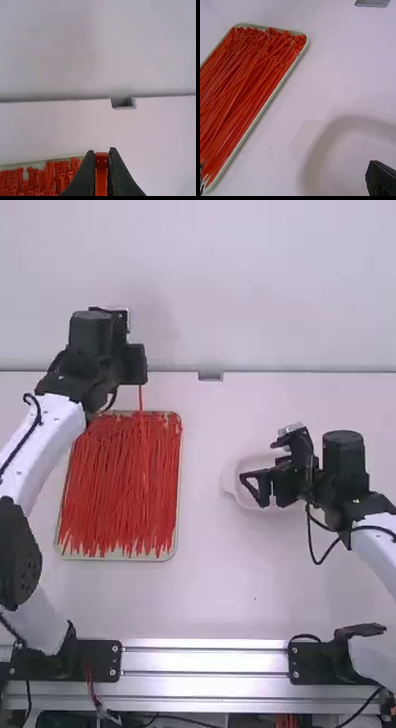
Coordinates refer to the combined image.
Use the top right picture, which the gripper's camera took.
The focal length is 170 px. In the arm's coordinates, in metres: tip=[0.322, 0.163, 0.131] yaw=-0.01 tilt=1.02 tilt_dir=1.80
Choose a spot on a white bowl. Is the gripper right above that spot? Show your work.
White bowl: pixel (362, 149)
Spot straight below the gripper: (331, 191)
Error right in the picture ≈ 0.049 m
Error up in the picture ≈ 0.050 m
Picture right, in the arm's axes = (cos(yaw), sin(yaw)) = (cos(-0.01), sin(-0.01)) = (1.000, -0.010)
Picture up, in the arm's axes = (-sin(yaw), cos(yaw)) = (0.010, 1.000)
Move = error right × picture right + error up × picture up = 0.049 × (1.000, -0.010) + 0.050 × (0.010, 1.000) = (0.050, 0.050) m
Target = tip + move = (0.322, 0.163) + (0.050, 0.050) = (0.372, 0.213) m
Distance to move = √(0.050² + 0.050²) = 0.071 m
Lined up (within 0.02 m)? 0.071 ≥ 0.02, so no
